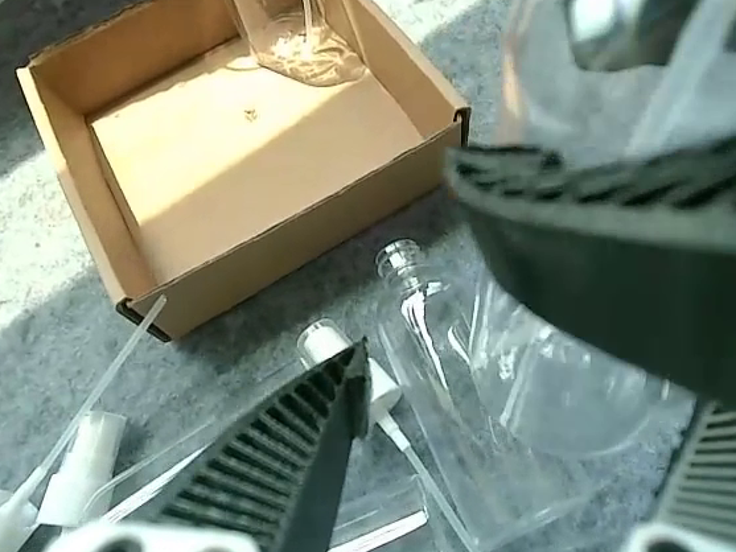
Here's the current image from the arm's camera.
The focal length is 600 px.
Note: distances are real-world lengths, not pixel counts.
Going straight from the spot at (172, 491) to the spot at (320, 248) covers 0.161 meters.
Measured from the camera, the spot at (317, 329) is 0.231 meters away.
Of the spot at (383, 428) and the spot at (7, 277), nearest the camera position is the spot at (383, 428).
Between the spot at (453, 431) and the spot at (221, 56), the one more in the foreground is the spot at (453, 431).
In camera coordinates, the spot at (320, 248) has a depth of 0.244 meters.
